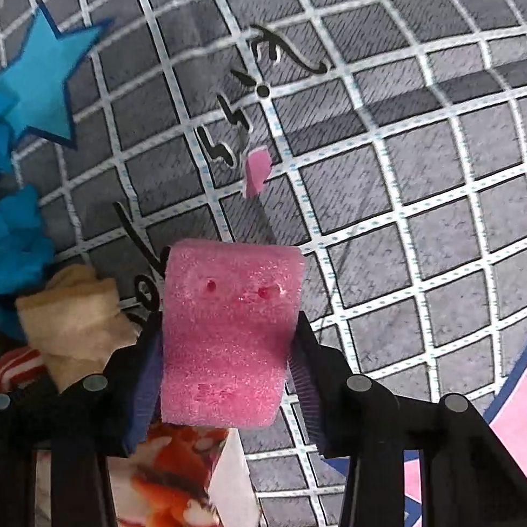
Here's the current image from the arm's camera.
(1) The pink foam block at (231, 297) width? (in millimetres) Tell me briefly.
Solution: The pink foam block at (231, 297): about 42 millimeters.
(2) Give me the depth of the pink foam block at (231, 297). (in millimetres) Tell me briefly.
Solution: It's 101 millimeters away.
